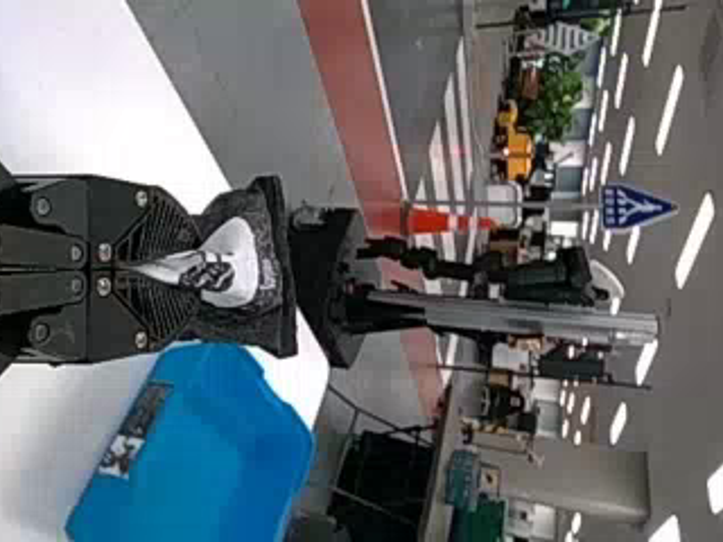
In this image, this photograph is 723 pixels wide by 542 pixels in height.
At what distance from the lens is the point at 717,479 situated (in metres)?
4.074

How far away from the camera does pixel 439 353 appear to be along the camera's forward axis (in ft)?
20.108

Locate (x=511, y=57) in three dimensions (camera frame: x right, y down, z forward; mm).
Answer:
(3109, -4434, 10103)

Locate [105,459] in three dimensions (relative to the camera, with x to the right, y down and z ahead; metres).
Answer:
(-0.234, 0.173, 0.441)

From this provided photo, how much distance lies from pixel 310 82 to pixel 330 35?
0.387 m

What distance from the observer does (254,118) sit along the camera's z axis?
198.8cm

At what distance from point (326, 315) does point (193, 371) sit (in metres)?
1.498

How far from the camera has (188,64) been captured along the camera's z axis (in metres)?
1.604

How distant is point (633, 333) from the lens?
1.793 m

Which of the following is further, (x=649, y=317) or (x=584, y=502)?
(x=584, y=502)

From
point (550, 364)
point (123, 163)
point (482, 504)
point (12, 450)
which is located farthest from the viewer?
point (550, 364)

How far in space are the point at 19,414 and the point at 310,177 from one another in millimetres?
2203

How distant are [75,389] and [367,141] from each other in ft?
9.826

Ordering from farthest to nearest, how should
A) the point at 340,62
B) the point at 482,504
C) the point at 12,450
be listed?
1. the point at 482,504
2. the point at 340,62
3. the point at 12,450

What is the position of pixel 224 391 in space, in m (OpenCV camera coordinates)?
(-0.163, 0.144, 0.580)

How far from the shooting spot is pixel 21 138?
1.199 ft

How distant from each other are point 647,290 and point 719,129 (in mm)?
2595

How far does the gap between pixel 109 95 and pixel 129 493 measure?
1.136 feet

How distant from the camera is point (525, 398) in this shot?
9075mm

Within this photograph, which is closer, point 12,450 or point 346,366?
point 12,450

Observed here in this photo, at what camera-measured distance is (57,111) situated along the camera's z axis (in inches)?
15.38

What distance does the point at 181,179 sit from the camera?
0.532m

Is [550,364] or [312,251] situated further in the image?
[550,364]
